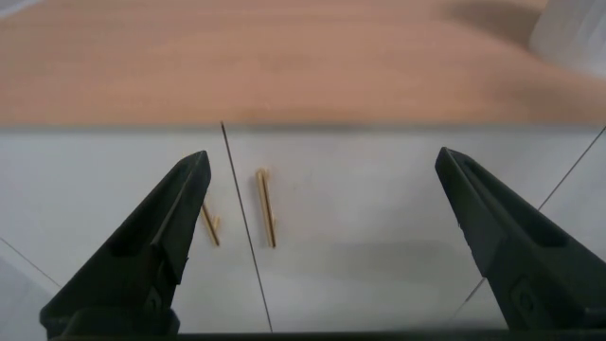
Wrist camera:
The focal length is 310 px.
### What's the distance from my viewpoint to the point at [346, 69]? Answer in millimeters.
Roughly 349 mm.

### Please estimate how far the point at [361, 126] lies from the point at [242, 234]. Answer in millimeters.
Roughly 247 mm.

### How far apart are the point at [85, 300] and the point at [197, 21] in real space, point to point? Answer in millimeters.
Roughly 504 mm.

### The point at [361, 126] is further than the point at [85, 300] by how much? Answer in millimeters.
Roughly 235 mm.

